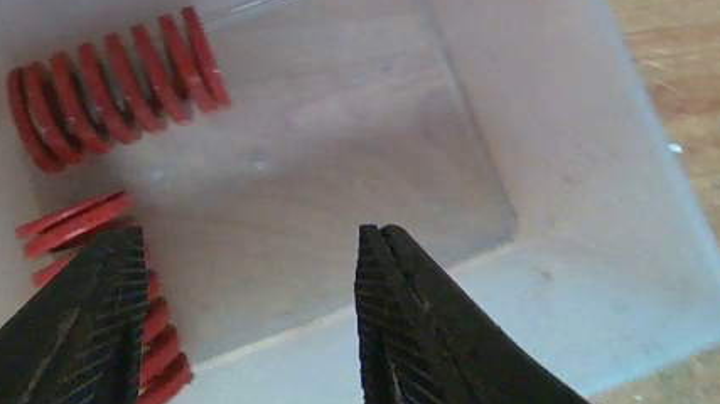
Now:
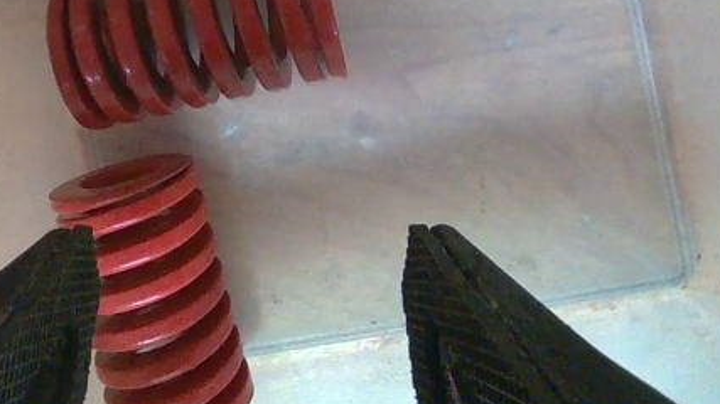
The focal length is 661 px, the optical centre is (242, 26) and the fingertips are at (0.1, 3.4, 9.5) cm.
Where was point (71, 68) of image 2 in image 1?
[29, 123]
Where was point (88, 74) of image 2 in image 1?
[42, 126]
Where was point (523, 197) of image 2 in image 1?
[386, 197]
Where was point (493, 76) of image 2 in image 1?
[348, 107]
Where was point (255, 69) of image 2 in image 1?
[166, 109]
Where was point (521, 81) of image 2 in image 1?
[369, 108]
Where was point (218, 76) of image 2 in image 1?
[139, 116]
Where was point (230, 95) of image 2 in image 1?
[150, 130]
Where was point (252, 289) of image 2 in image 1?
[187, 304]
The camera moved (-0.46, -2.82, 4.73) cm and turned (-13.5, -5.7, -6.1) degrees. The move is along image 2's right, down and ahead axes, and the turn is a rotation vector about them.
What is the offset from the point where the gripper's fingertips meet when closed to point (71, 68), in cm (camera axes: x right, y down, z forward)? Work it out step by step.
Same point in image 1: (29, 123)
Lens distortion: small
With the camera's turn undone = (29, 123) rotated by (13.5, 5.7, 6.1) degrees = (100, -53)
Disparity in y = -53 - 68 = -121 px
Pixels from centre = -53 - 26 = -79 px
Depth = (focal length * move down - pixels from centre * move ahead) / disparity = (661 * (-2.82) - (-79) * 4.73) / (-121) = (-1864.02 - (-373.67)) / (-121) = -1490.35 / (-121) = 12.3 cm
Right of the camera = (x - centre x) * depth / focal length = (71 - 242) * 12.3 / 661 = -3.2 cm
Down from the camera = (y - centre y) * depth / focal length = (68 - 26) * 12.3 / 661 = 0.8 cm
Offset = (right, down, depth) - fingertips = (-3.2, 0.8, 12.3) - (0.1, 3.4, 9.5) = (-3.3, -2.6, 2.8) cm
Between the fingers? no
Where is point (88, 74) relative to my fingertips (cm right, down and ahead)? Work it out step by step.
Same point in image 1: (42, 126)
Lens distortion: small
With the camera's turn undone = (42, 126) rotated by (13.5, 5.7, 6.1) degrees = (112, -49)
Disparity in y = -49 - 74 = -123 px
Pixels from centre = -49 - 26 = -75 px
Depth = (focal length * move down - pixels from centre * move ahead) / disparity = (661 * (-2.82) - (-75) * 4.73) / (-123) = (-1864.02 - (-354.75)) / (-123) = -1509.27 / (-123) = 12.3 cm
Right of the camera = (x - centre x) * depth / focal length = (88 - 242) * 12.3 / 661 = -2.9 cm
Down from the camera = (y - centre y) * depth / focal length = (74 - 26) * 12.3 / 661 = 0.9 cm
Offset = (right, down, depth) - fingertips = (-2.9, 0.9, 12.3) - (0.1, 3.4, 9.5) = (-3.0, -2.5, 2.8) cm
Between the fingers? no
